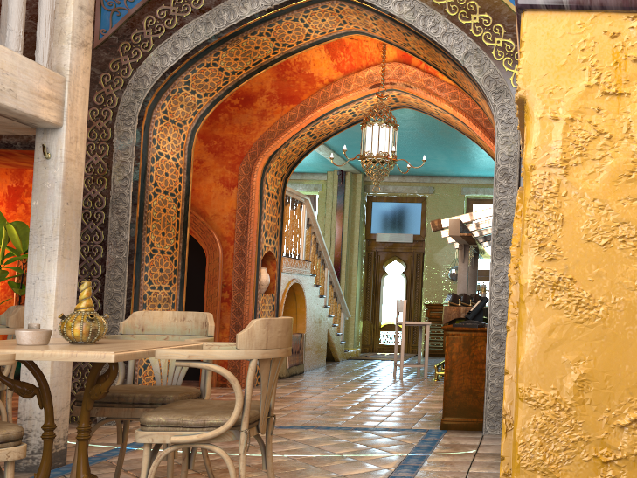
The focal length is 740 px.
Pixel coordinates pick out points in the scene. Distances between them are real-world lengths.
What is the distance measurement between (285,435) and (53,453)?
1.97 metres

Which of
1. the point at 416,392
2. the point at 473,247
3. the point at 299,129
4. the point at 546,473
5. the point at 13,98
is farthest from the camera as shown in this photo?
the point at 473,247

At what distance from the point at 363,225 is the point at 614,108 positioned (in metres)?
17.5

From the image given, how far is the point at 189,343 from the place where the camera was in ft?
15.2

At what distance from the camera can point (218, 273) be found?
11.5 meters

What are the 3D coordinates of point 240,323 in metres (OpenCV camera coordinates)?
(-1.03, 1.22, 11.31)

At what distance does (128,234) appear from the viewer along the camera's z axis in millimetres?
8227

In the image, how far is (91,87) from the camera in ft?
28.2

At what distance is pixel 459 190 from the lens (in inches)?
724

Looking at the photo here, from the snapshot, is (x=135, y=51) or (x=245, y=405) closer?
(x=245, y=405)

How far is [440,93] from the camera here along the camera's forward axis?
10.8 metres

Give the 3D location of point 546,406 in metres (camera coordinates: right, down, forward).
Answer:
(0.49, 0.36, 1.55)

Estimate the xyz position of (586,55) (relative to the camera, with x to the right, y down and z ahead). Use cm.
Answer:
(58, -41, 160)

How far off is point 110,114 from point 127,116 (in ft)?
0.76

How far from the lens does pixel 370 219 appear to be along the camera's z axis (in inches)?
750

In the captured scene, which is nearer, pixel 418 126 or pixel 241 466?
pixel 241 466

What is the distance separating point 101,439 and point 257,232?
469 cm

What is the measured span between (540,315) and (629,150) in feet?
1.36

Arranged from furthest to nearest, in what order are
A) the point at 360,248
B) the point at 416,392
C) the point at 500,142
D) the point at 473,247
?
the point at 360,248 → the point at 473,247 → the point at 416,392 → the point at 500,142

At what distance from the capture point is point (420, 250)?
18723 mm

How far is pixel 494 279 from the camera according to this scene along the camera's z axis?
23.5 feet

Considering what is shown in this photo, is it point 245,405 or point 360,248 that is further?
point 360,248

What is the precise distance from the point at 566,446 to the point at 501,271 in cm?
575
